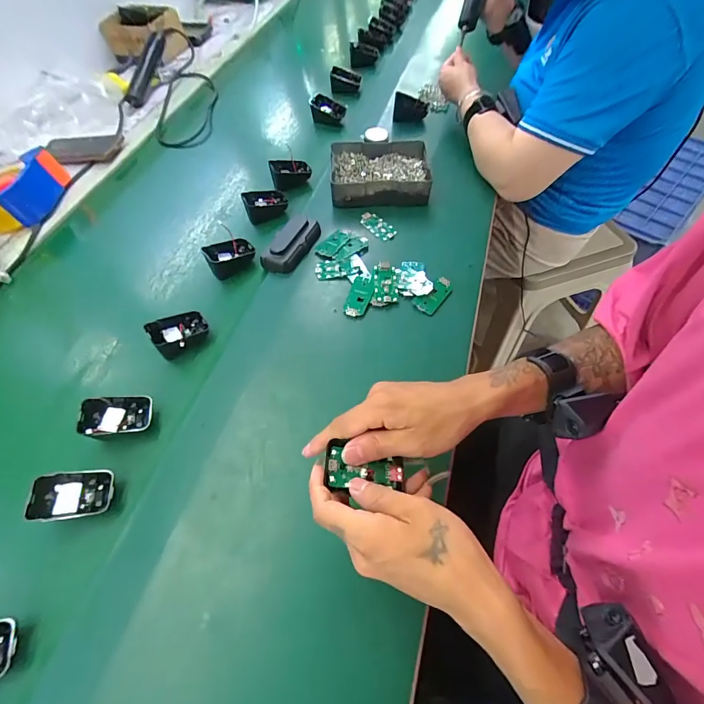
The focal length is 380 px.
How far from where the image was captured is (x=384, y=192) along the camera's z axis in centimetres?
60.6

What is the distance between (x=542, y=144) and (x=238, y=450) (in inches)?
23.74

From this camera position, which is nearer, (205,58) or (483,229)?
(483,229)

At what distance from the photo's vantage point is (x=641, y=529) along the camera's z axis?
27.1cm

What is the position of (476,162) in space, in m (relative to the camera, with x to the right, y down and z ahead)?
(0.211, -0.322, 0.646)

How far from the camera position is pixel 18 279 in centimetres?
60.5

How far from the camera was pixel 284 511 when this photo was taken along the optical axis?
386mm

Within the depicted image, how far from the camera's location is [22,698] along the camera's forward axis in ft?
1.05

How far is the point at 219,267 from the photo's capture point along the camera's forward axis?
0.54 m

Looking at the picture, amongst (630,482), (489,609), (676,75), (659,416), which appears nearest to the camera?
(489,609)

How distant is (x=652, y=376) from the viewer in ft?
0.92

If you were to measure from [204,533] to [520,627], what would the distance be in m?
0.28

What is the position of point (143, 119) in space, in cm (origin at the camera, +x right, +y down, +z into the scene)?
(-46.9, -52.5, 86.3)

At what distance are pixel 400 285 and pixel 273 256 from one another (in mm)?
184

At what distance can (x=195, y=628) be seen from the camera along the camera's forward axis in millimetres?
337

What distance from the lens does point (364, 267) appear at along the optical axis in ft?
1.77

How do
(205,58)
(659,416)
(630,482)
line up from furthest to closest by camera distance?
(205,58) → (630,482) → (659,416)

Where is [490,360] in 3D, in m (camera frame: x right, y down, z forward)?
(0.349, 0.022, 0.957)

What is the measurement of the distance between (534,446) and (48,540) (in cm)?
60.9

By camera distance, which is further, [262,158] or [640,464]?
[262,158]

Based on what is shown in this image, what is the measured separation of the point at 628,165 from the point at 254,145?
870 mm

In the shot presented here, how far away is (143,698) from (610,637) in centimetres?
36.1

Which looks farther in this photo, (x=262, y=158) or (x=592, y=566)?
(x=262, y=158)
